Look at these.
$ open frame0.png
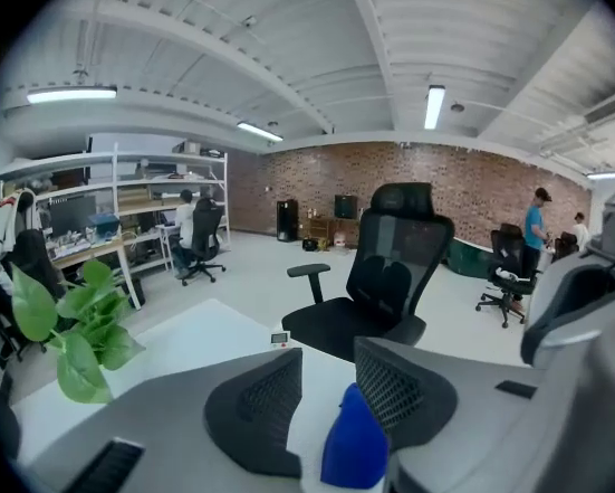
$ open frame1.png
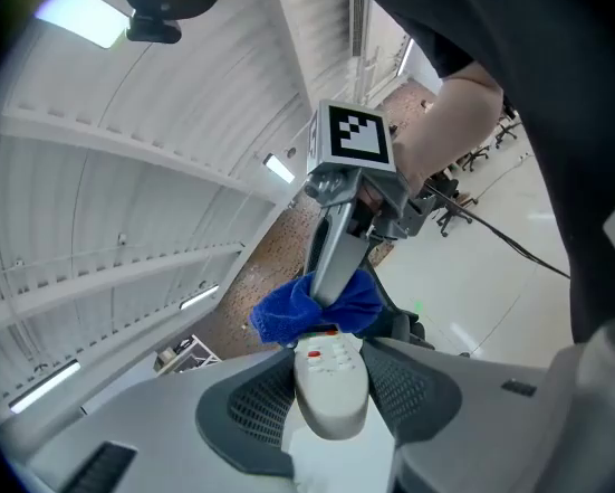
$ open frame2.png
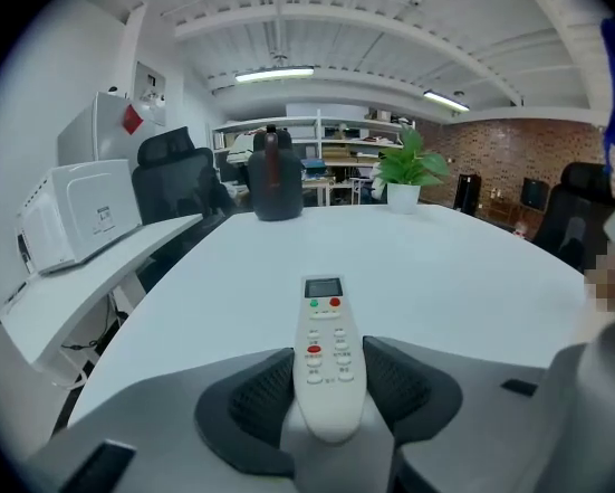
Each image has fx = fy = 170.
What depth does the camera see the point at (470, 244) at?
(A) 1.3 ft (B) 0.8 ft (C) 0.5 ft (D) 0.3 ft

B

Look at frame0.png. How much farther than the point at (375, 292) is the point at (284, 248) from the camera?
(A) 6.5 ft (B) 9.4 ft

B

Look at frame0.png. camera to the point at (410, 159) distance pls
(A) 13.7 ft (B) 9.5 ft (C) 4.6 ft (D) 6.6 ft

B

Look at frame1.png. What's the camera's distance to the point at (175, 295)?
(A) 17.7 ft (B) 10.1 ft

B

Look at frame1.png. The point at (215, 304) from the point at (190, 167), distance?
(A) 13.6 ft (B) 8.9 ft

A

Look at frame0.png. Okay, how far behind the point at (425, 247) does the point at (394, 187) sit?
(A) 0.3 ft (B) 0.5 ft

B

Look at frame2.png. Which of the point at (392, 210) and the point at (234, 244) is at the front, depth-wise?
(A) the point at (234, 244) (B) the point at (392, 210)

A

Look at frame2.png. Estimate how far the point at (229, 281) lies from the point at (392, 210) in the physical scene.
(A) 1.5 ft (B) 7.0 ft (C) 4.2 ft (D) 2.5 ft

A

